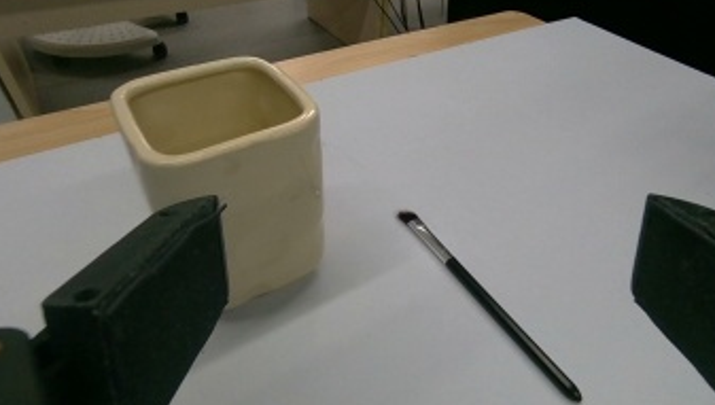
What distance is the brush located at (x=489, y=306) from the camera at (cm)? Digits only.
26
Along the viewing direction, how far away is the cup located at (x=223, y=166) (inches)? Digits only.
8
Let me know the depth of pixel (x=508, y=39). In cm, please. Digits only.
55
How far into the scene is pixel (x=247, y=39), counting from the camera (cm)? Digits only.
192
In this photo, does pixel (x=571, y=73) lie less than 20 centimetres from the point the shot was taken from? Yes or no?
no
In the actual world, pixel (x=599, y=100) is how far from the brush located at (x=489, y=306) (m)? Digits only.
0.30
